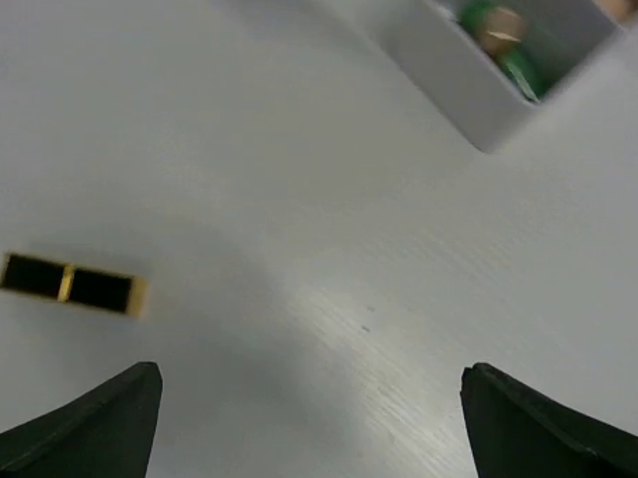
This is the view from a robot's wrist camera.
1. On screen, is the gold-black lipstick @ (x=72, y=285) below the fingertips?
No.
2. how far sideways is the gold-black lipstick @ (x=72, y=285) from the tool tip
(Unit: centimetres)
The left/right displacement of the gold-black lipstick @ (x=72, y=285) relative to the tool tip is 13cm to the left.
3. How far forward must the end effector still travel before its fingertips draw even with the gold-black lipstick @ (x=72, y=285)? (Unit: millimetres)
Counting only the direction the gripper points, the gold-black lipstick @ (x=72, y=285) is ahead of the jaw tips by 123mm.
